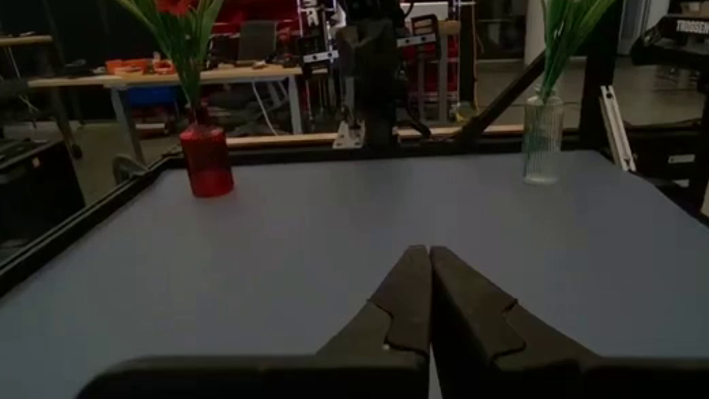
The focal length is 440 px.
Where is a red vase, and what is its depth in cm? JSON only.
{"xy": [203, 136], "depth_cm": 59.7}
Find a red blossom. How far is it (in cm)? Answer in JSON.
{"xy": [172, 0], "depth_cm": 43.5}
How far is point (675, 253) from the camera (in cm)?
43.4
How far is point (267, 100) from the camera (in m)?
3.557
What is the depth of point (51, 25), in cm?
350.9
